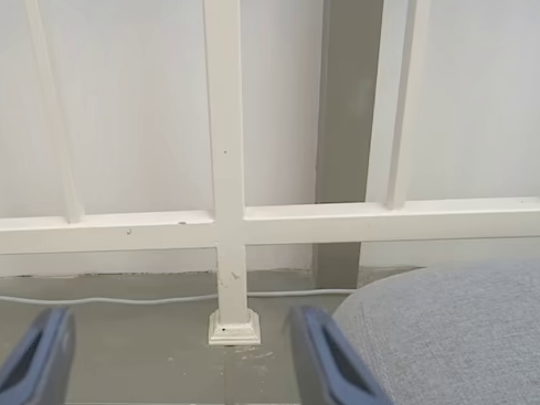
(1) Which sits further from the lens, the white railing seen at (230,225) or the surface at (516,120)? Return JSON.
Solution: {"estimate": "surface at (516,120)"}
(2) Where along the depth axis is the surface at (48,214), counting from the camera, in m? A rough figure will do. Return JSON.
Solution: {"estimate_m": 0.92}
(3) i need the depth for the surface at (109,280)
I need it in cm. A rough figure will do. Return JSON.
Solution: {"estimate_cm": 89}
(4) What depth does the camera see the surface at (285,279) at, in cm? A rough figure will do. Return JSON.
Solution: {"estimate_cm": 92}
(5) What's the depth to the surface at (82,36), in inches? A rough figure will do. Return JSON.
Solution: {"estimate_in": 32}
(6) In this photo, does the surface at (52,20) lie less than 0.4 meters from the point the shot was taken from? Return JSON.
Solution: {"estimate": false}
